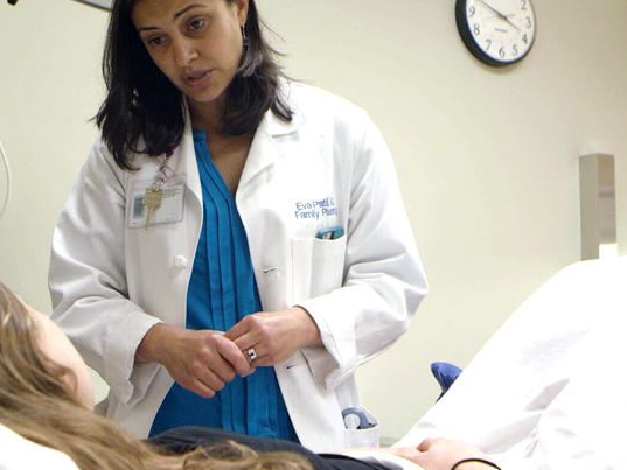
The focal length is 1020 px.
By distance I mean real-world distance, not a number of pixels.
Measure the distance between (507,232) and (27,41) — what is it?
179 cm

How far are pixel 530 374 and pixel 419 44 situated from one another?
2066 mm

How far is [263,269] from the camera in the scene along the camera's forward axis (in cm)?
171

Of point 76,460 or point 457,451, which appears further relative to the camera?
point 457,451

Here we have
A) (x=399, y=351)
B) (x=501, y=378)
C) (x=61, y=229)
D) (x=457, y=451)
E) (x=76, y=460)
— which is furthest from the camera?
(x=399, y=351)

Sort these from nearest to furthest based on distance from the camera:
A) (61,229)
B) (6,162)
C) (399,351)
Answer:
(61,229)
(6,162)
(399,351)

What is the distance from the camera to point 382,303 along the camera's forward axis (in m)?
1.75

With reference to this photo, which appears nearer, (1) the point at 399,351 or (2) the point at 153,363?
(2) the point at 153,363

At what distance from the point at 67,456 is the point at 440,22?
2889mm

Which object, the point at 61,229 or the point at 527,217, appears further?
the point at 527,217

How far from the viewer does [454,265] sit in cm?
341

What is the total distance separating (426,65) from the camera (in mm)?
3404

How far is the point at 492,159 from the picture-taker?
3.55 m

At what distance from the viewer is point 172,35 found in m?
1.65

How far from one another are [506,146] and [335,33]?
2.64 feet

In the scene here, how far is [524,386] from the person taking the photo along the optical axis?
4.93ft

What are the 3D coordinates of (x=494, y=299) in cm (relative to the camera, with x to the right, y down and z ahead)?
(61, 22, 350)

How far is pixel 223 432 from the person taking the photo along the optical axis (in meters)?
1.03

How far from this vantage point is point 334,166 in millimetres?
1831

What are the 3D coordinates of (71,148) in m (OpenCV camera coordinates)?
(-0.63, -0.22, 2.62)

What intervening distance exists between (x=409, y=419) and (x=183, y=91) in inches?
68.4

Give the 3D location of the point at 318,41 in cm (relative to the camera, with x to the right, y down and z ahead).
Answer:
(1, -60, 312)

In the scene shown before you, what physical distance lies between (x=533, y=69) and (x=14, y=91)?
76.8 inches
